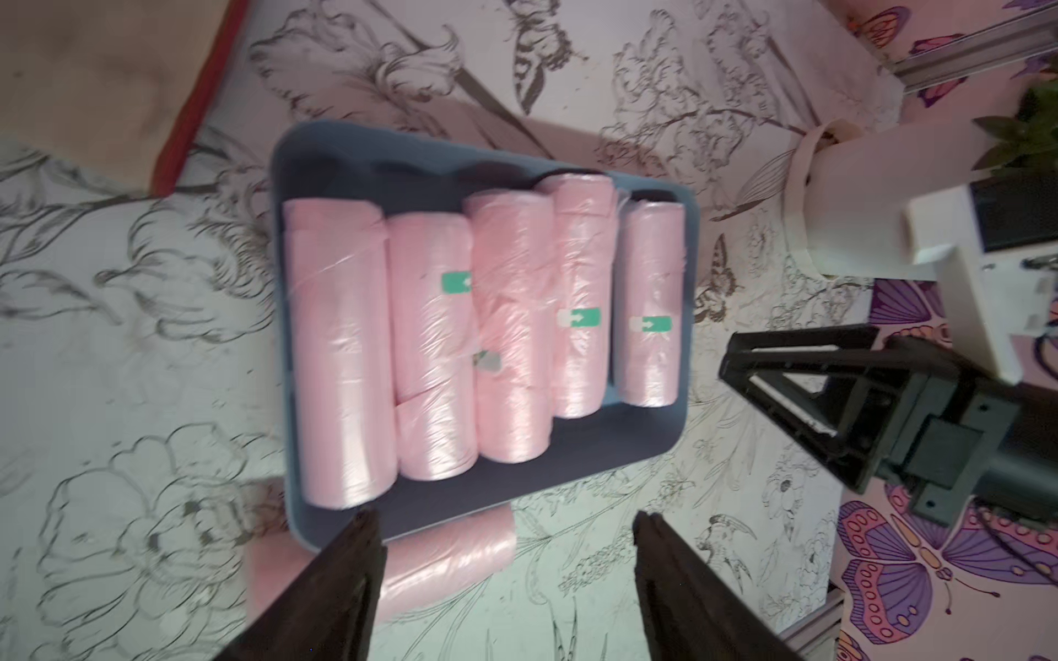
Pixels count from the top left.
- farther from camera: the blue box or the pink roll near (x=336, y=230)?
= blue box
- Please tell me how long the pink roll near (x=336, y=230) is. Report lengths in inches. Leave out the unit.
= 5.0
